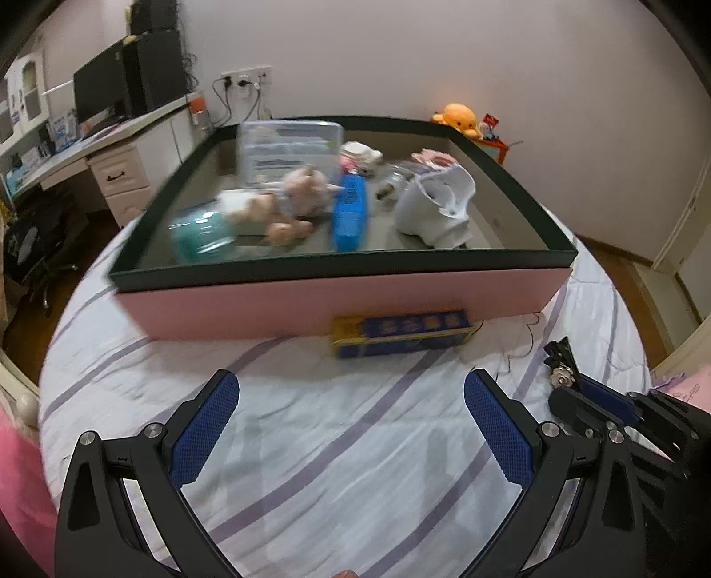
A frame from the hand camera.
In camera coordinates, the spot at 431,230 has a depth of 0.180 metres.
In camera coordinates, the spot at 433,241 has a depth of 0.186 metres.
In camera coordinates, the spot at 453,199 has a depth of 0.182 metres.
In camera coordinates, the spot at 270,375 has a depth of 0.136 metres.
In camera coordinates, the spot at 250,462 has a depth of 0.105 metres.
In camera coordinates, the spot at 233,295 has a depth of 0.120 metres.
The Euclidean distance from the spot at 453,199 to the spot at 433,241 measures 0.035 metres.
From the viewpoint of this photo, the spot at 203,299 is 0.120 metres away.
